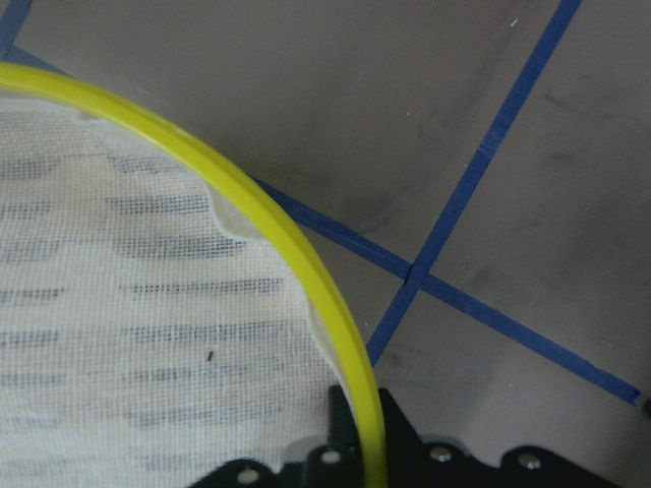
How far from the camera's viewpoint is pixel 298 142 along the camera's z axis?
0.25 meters

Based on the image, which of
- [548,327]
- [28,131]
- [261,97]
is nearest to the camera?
[28,131]

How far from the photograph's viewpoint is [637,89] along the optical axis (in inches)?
10.08

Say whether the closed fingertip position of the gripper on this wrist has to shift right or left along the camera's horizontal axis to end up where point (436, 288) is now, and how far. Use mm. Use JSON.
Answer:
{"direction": "right", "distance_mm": 47}

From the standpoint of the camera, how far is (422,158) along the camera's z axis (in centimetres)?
25.2

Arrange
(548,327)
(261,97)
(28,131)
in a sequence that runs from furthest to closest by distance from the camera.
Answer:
(548,327) → (261,97) → (28,131)

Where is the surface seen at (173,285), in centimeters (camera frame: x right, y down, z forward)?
(-5.1, 1.4, 15.1)

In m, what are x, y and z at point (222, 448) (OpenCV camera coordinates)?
(-0.036, 0.068, 0.154)

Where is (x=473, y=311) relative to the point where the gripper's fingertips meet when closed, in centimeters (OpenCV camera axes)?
(6.9, -2.0, 10.3)

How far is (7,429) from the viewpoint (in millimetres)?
152

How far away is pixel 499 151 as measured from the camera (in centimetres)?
25.4

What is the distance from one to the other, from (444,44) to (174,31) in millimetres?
138

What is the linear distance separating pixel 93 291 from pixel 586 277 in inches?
9.79

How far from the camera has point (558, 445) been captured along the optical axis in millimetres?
276

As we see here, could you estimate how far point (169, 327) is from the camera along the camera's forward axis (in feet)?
0.50

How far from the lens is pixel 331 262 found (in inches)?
10.01

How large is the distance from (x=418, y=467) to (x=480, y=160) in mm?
185

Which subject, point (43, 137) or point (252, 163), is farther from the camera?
point (252, 163)

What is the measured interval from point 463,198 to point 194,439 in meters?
0.18

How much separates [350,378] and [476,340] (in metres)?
0.17

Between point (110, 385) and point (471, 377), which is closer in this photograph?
point (110, 385)

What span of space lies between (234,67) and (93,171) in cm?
11.9

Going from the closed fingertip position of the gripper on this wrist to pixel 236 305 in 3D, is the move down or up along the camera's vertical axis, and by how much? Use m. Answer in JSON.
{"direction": "up", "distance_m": 0.039}

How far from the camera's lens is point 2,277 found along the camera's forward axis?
14.7 centimetres

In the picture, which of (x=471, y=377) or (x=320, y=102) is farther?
(x=471, y=377)

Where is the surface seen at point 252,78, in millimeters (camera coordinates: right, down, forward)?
(-40, -83, 241)

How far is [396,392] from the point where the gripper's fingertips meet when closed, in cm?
11.1
